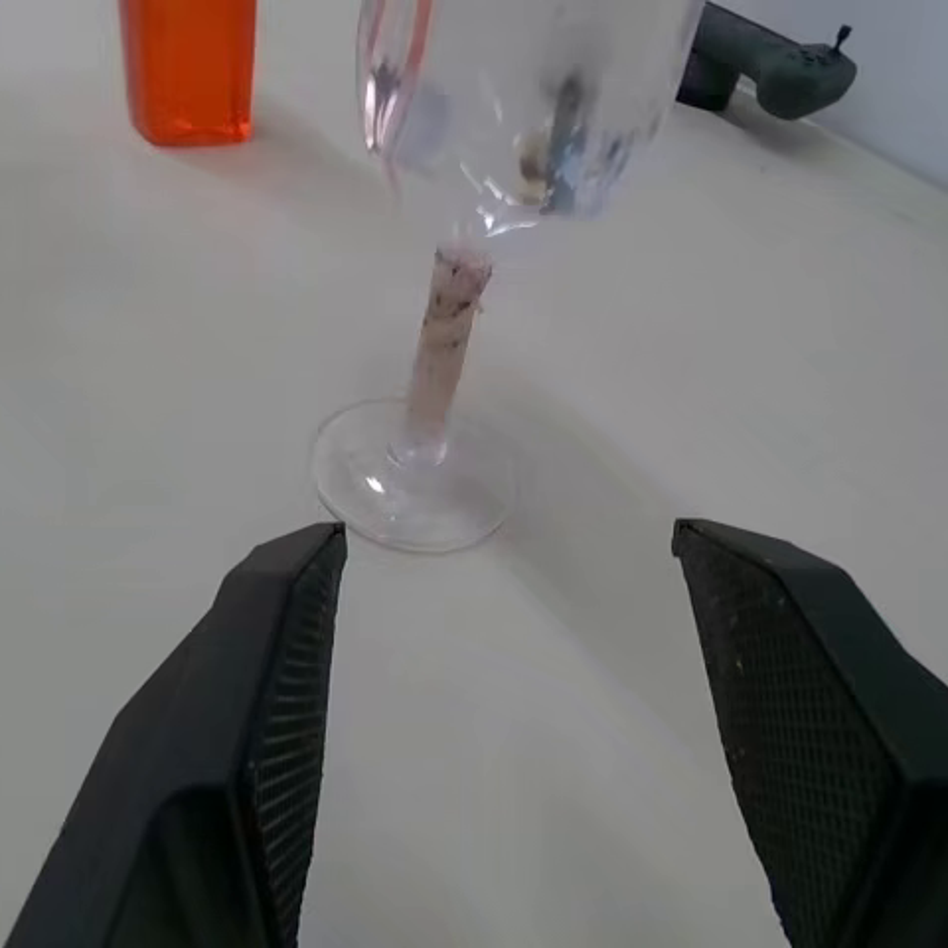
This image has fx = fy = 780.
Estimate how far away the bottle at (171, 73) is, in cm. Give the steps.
Actual size ≈ 5.5 cm
Edge pixels: (127, 73), (251, 73)
Apparent size = 251 − 127 = 124 px
Distance from the camera = focal length × actual size ÷ apparent size = 780 × 5.5 ÷ 124 = 34.6 cm
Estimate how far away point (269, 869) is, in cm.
6.2
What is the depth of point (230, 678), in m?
0.07
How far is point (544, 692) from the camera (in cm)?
19.0
